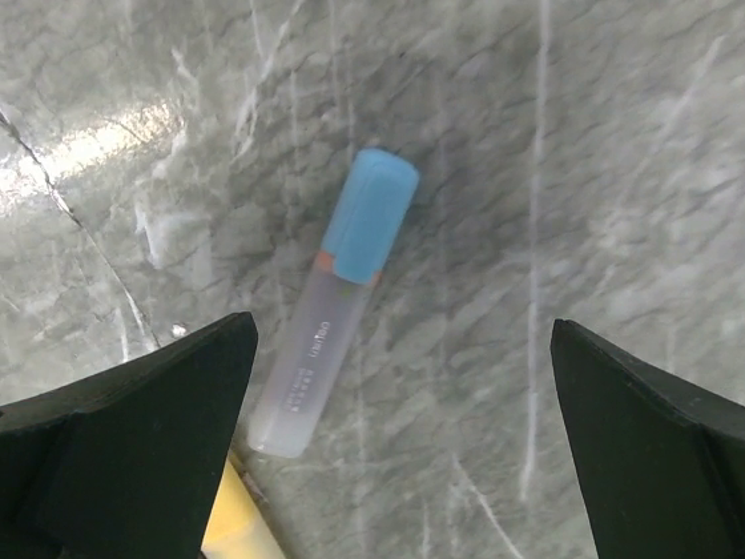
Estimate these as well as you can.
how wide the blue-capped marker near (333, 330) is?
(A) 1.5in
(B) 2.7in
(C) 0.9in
C
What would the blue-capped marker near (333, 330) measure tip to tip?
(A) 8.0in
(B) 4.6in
B
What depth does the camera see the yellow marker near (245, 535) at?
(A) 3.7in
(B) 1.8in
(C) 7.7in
C
